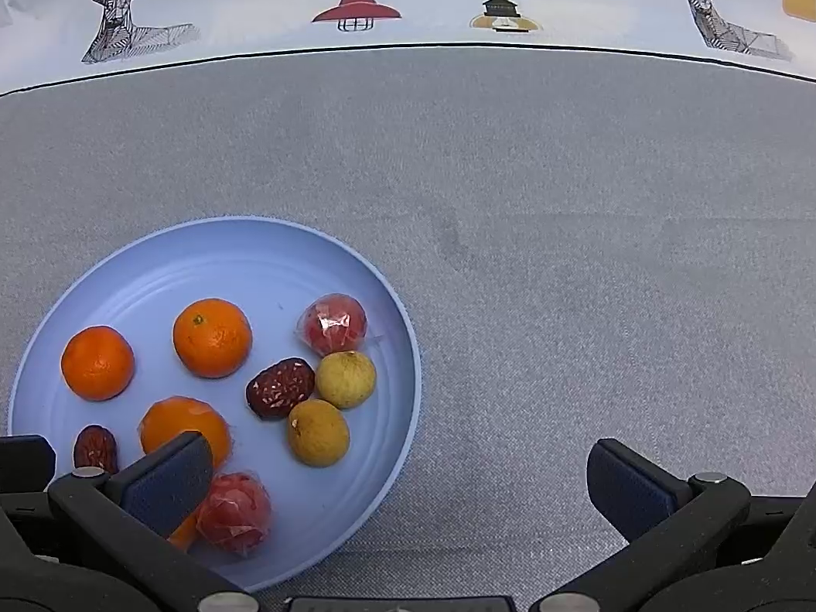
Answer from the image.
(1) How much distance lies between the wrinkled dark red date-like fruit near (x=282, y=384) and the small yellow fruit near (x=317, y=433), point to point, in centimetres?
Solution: About 3.1 centimetres apart.
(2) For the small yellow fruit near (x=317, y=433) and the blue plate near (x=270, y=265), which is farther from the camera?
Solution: The blue plate is the farther one.
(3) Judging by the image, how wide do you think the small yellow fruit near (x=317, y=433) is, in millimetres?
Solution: I'd say 25 millimetres.
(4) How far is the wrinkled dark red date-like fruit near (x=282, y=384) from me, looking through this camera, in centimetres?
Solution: Close to 25.1 centimetres.
